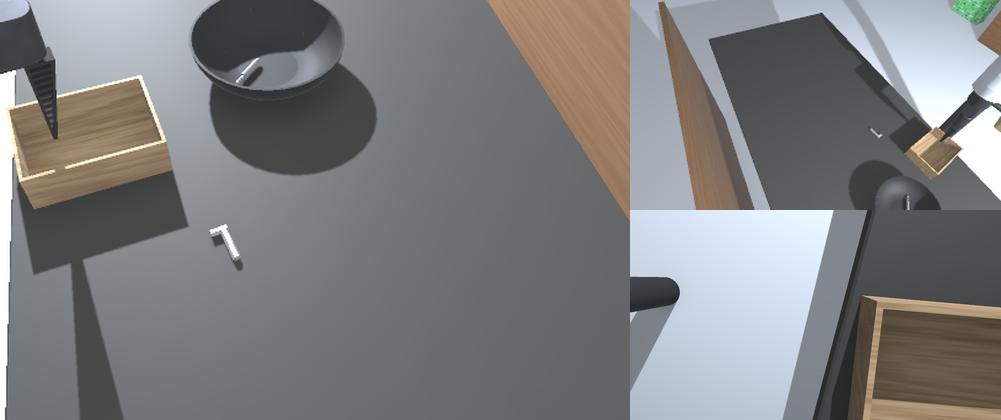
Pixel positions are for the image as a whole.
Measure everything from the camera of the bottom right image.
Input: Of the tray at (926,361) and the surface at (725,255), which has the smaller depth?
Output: The tray at (926,361)
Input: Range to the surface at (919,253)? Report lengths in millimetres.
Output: 166 mm
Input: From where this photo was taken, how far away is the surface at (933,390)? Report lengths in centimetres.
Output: 17.6 cm
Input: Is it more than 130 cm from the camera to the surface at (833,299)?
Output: No
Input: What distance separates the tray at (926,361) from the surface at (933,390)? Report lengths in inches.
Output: 0.8 in
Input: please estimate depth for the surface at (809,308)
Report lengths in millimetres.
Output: 816 mm
